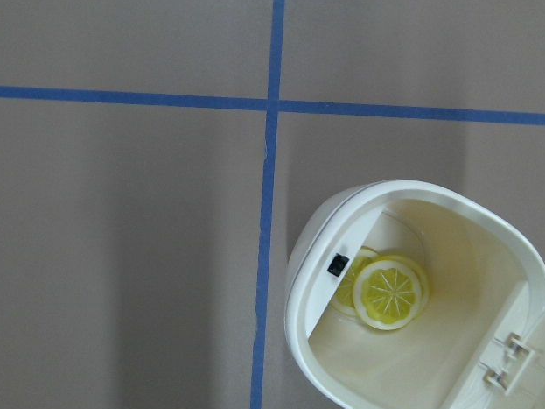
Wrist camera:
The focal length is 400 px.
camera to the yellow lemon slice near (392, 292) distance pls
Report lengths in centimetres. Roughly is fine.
Approximately 34 cm.
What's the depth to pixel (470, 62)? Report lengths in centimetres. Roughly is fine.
34 cm or so.
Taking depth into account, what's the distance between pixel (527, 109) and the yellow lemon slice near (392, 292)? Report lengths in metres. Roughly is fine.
Approximately 0.20 m.
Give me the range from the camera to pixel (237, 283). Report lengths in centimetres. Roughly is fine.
Its depth is about 36 cm.
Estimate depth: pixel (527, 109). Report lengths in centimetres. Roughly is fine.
Roughly 35 cm.
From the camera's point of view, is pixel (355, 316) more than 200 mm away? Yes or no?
Yes
